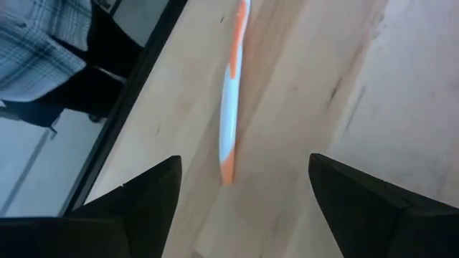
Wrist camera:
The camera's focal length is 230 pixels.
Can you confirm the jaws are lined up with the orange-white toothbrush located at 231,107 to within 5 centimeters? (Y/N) Y.
